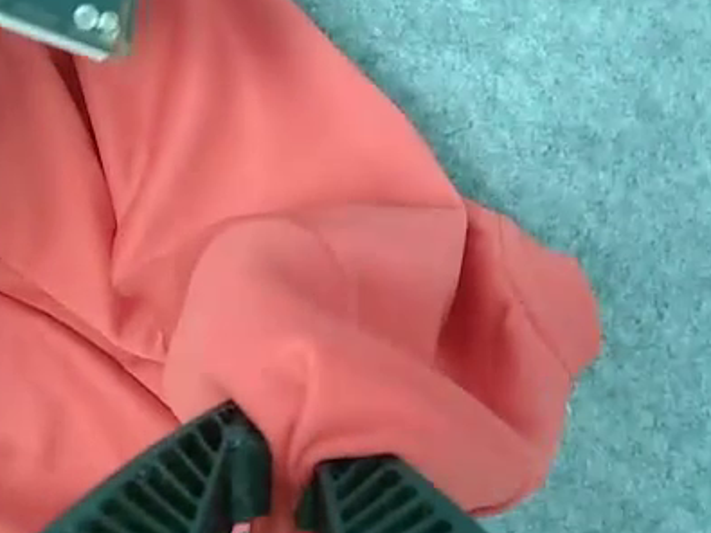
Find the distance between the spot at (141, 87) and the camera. around 20.6 cm
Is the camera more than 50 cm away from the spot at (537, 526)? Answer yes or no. no
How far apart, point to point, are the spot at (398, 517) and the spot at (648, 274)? around 22.1 cm
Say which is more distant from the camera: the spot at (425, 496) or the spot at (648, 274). the spot at (648, 274)
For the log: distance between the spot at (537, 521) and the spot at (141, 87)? around 19.4 cm
